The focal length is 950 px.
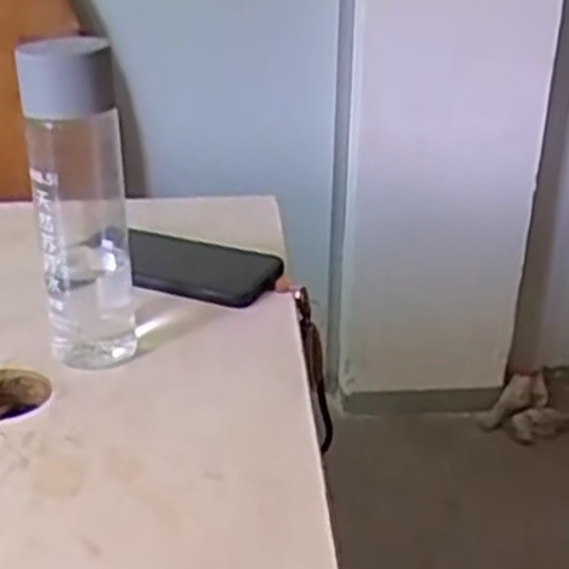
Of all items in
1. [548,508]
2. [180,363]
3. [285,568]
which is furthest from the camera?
[548,508]

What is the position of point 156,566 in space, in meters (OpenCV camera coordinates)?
(-0.061, 0.134, 0.439)

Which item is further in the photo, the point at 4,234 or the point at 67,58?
the point at 4,234

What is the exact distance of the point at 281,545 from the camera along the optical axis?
17.45 inches

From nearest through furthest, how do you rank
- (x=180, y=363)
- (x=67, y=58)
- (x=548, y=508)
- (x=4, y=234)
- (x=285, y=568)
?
(x=285, y=568) → (x=67, y=58) → (x=180, y=363) → (x=4, y=234) → (x=548, y=508)

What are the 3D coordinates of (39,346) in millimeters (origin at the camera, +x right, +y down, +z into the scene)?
(-164, 42, 625)

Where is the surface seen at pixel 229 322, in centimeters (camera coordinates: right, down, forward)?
(-3.8, 2.6, 64.7)

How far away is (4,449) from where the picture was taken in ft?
1.72

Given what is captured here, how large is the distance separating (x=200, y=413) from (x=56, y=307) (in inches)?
4.64

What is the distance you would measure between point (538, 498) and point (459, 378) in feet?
1.18

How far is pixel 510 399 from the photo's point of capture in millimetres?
1694

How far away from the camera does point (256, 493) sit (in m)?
0.49

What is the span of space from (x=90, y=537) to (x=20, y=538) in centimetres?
3.5

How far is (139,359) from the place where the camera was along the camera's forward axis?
614mm

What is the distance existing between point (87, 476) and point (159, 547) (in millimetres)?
73

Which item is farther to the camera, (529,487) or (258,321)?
(529,487)

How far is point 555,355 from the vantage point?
7.090 ft

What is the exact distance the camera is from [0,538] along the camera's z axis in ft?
1.50

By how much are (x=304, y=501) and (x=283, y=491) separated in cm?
1.6

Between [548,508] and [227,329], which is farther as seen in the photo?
[548,508]

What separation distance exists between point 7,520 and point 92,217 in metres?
0.22

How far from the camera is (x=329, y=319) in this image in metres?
1.79

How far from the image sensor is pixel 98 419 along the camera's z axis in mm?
556
